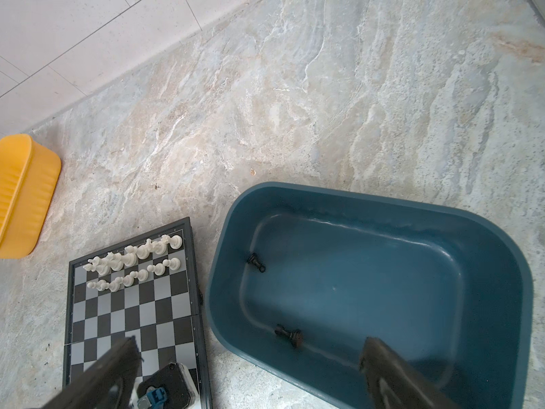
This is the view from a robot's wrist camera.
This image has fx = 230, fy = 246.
What's the camera depth reading for the teal tray at pixel <340, 200>? (Unit: cm) approx. 23.8 cm
Which is nearer to us in this shot, the surface at <197, 251> or the surface at <246, 72>? the surface at <197, 251>
How far off is the surface at <147, 384> from whoever took this picture? (Unit: cm) approx. 16.3 cm
depth of the surface at <309, 19> relative to the surface at <383, 274>, how much more
(Unit: cm) approx. 13.2 cm
How far off is the teal tray at pixel <340, 200> from the surface at <38, 330>? (Unit: cm) approx. 55.7 cm
